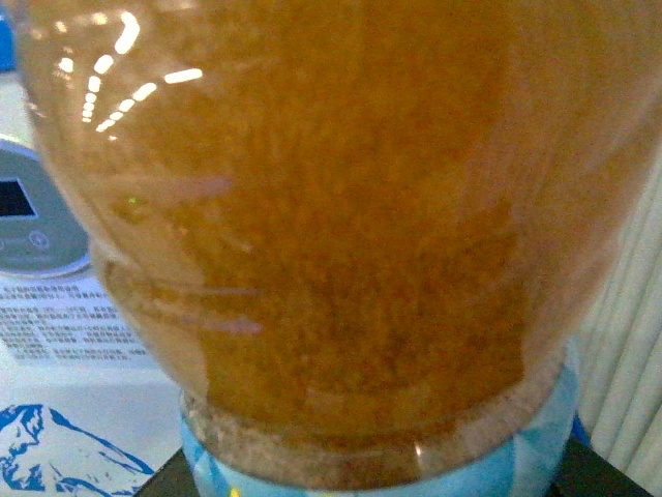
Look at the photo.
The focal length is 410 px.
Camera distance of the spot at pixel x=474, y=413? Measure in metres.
0.083 metres
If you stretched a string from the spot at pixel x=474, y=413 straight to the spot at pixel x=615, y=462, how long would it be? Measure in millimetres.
498 millimetres
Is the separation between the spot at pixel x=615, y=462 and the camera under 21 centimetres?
no
